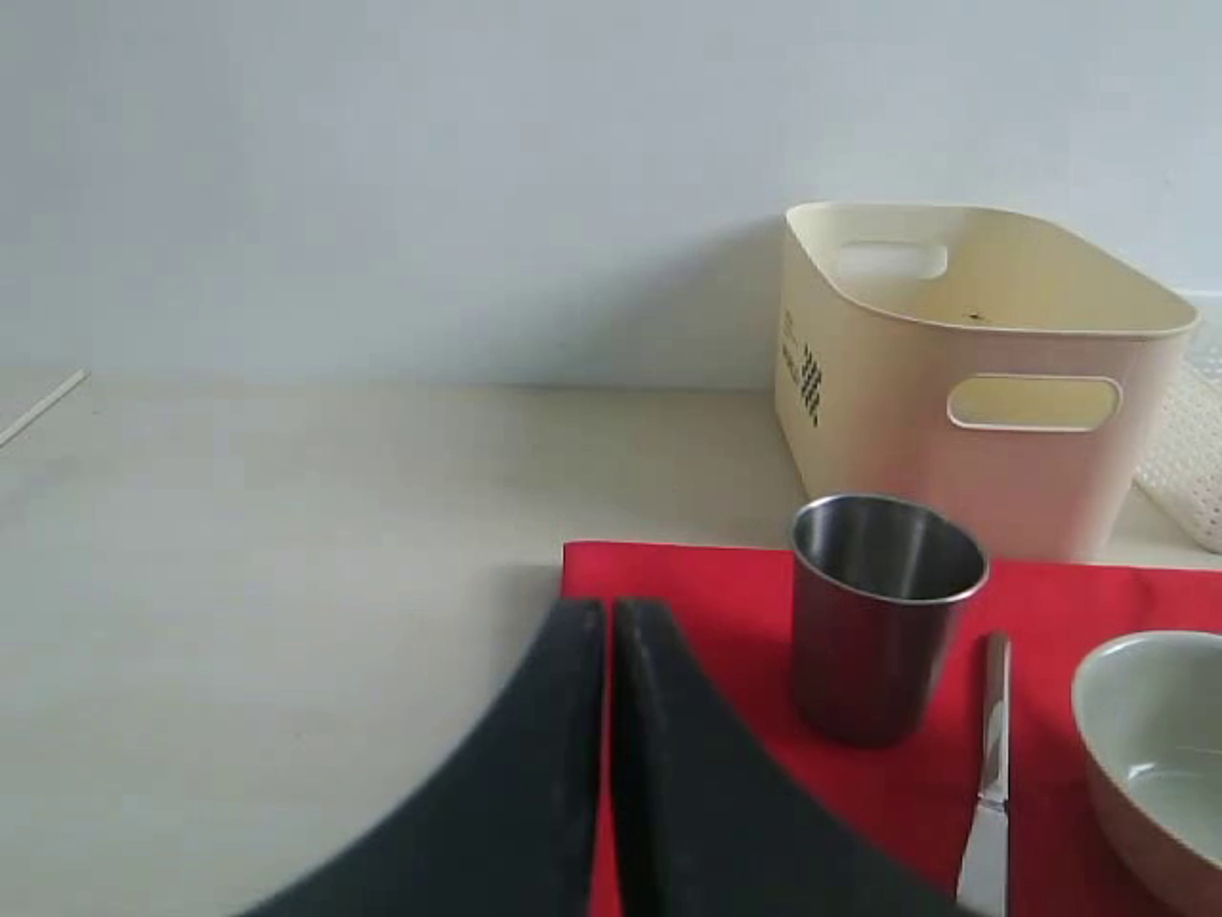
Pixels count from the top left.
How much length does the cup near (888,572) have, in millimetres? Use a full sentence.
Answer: The longest visible dimension of the cup near (888,572) is 103 mm.
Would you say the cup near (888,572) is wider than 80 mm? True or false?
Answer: False.
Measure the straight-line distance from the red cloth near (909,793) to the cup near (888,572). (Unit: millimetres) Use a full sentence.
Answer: The real-world distance between the red cloth near (909,793) and the cup near (888,572) is approximately 95 mm.
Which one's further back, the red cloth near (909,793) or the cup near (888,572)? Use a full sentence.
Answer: Of the red cloth near (909,793) and the cup near (888,572), the more distant from the viewpoint is the cup.
